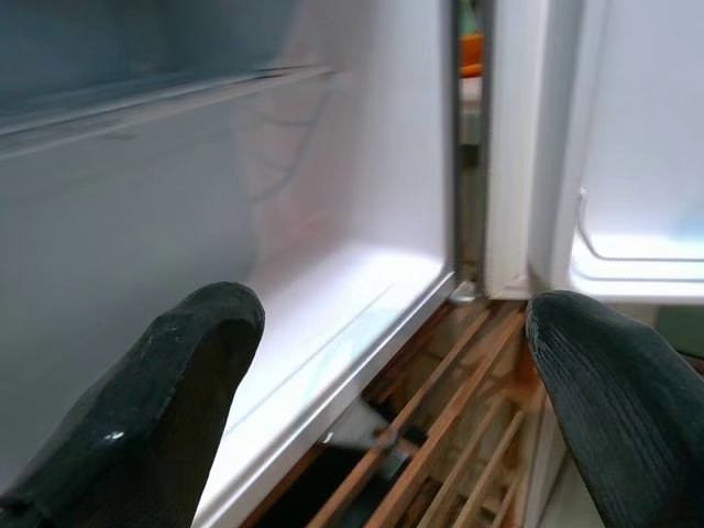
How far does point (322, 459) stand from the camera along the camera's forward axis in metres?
0.32

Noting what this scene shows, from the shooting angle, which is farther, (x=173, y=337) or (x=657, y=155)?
(x=657, y=155)

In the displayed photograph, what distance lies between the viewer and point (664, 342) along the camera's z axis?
0.07 metres

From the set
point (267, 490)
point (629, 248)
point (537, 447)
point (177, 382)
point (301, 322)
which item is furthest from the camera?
point (537, 447)

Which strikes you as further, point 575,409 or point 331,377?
point 331,377

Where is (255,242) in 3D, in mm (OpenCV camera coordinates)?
(-113, -23, 502)

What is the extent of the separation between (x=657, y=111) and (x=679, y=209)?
0.07m

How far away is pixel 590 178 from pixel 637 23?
10.4cm

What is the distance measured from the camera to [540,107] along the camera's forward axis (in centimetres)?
31.7

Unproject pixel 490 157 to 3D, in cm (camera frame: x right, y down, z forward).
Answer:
(10.7, -8.4, 35.7)

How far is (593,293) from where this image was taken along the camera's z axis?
0.34 metres

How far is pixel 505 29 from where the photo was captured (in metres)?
0.31

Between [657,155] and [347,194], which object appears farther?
[347,194]

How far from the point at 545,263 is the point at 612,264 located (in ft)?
0.16

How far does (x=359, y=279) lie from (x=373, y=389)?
122 millimetres

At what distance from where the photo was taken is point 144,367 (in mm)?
64

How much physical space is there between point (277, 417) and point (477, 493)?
26.4 centimetres

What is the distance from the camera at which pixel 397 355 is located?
39.7 cm

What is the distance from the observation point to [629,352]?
68 mm

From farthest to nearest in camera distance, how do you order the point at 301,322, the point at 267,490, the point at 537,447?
1. the point at 537,447
2. the point at 301,322
3. the point at 267,490

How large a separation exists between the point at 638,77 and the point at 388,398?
294 mm

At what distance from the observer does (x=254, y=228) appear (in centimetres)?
49.8

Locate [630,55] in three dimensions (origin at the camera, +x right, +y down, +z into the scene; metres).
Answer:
(0.184, -0.139, 0.298)
